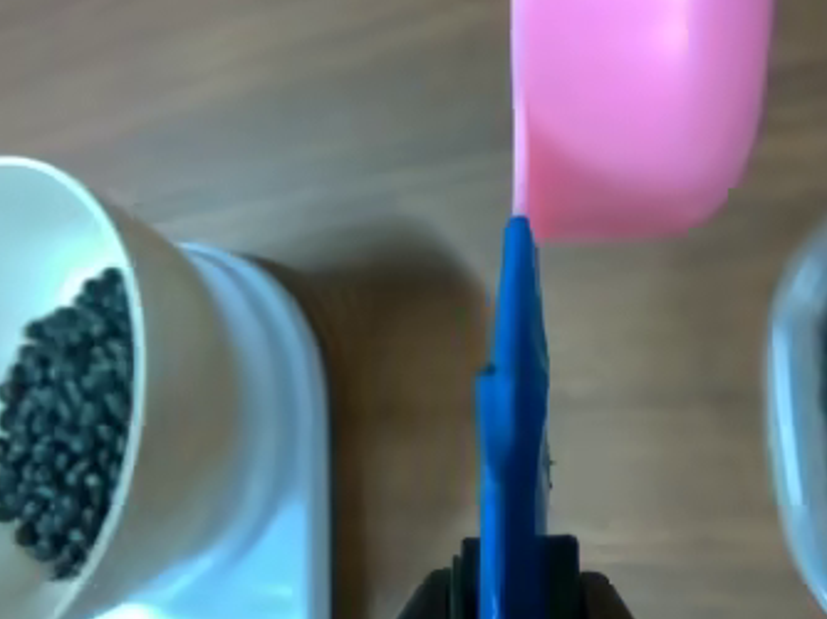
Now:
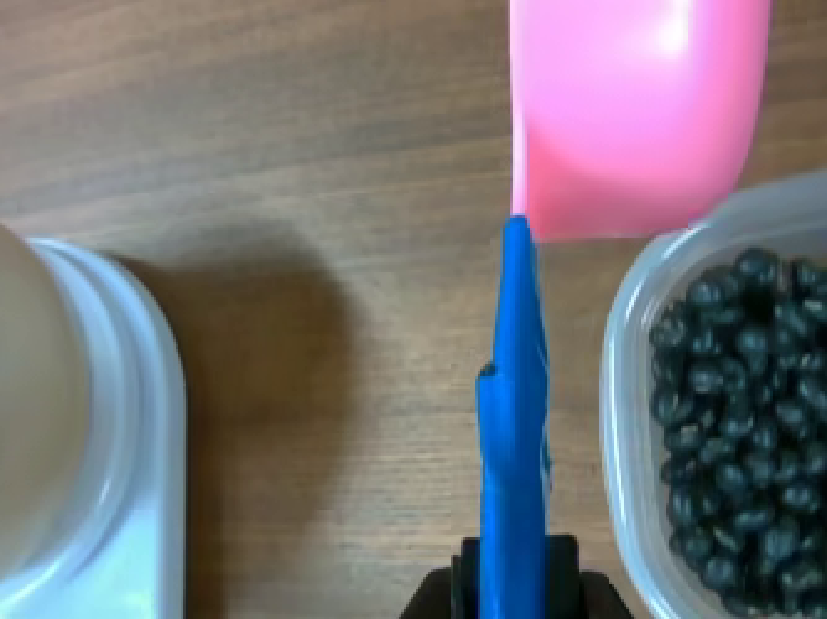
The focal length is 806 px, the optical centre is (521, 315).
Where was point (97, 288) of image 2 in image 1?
[242, 290]
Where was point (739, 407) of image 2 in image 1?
out of view
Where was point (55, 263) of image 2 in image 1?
[202, 267]
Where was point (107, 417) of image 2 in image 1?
[256, 414]
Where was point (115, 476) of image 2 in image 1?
[262, 473]
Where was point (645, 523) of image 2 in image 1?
[818, 524]
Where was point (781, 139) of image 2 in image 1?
out of view
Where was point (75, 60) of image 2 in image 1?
[212, 71]
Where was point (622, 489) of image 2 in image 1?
[795, 487]
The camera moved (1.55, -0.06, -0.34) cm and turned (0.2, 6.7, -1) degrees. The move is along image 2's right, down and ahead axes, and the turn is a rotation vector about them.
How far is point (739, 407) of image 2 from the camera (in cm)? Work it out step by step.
Same point in image 1: out of view, so can't triangulate
Depth by eye ≈ 20.0 cm
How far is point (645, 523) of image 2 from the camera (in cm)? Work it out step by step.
Same point in image 1: (818, 524)
Lens distortion: small
With the camera's turn undone = (818, 524) rotated by (-0.2, -6.7, 1) degrees = (712, 524)
Disparity in x = 712 - 645 = 67 px
Pixels from centre = 712 - 521 = 191 px
Depth = (focal length * move right - pixels from centre * move ahead) / disparity = (806 * 1.55 - 191 * (-0.34)) / 67 = (1249.3 - (-64.94)) / 67 = 1314.24 / 67 = 19.6 cm
